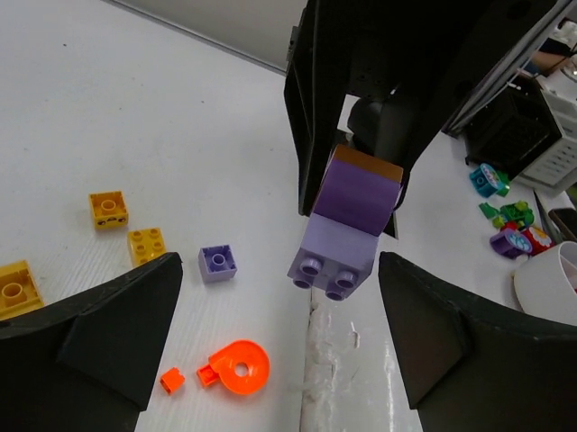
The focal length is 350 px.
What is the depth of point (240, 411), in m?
0.31
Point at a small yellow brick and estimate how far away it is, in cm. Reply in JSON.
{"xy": [147, 247], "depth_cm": 35.0}
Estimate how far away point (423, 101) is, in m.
0.16
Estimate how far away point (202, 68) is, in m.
0.60
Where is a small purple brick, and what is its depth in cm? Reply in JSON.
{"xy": [217, 265], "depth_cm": 36.6}
